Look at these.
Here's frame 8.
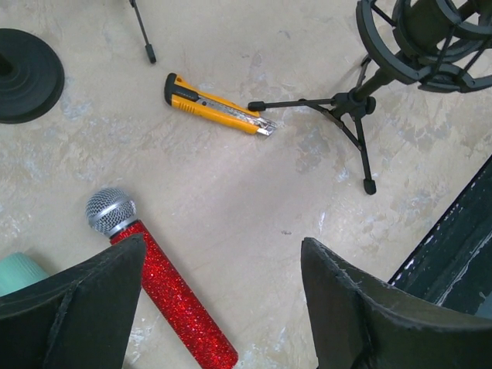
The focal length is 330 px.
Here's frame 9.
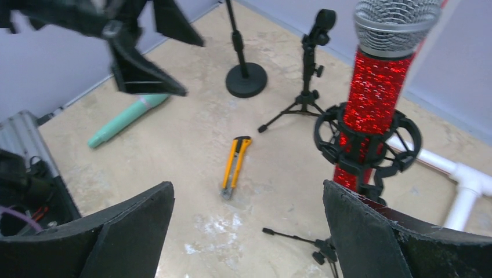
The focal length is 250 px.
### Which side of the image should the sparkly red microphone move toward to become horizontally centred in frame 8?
right

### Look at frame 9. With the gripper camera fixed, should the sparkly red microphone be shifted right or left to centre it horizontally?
left

